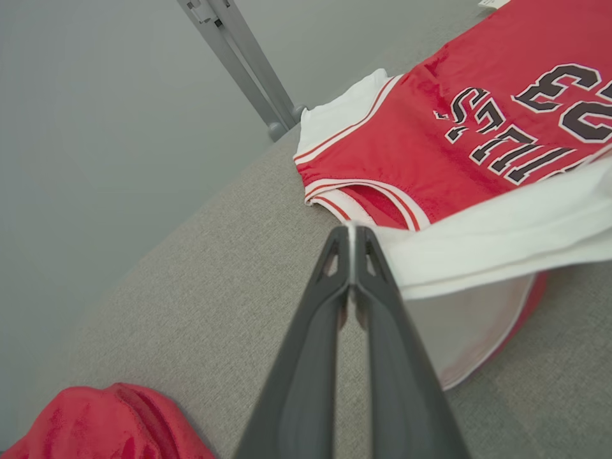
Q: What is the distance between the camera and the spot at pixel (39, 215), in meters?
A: 0.59 meters
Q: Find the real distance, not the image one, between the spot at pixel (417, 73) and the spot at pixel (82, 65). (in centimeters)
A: 52 centimeters
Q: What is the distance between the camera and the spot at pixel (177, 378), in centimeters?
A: 27 centimeters
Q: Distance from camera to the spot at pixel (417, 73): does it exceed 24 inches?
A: No
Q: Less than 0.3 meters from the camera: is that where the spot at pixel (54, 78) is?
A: No
